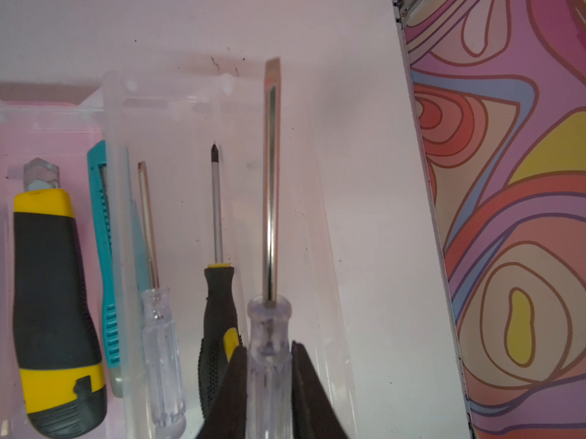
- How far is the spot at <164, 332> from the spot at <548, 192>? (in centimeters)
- About 42.8 centimeters.
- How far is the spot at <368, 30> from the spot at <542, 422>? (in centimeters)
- About 55.1 centimeters.
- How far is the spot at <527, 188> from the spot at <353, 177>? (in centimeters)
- About 21.3 centimeters.
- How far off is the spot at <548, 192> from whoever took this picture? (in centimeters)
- About 32.5 centimeters.
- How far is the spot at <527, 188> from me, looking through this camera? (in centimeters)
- About 34.3 centimeters.
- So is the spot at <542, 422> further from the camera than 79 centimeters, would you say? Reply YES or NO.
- NO.
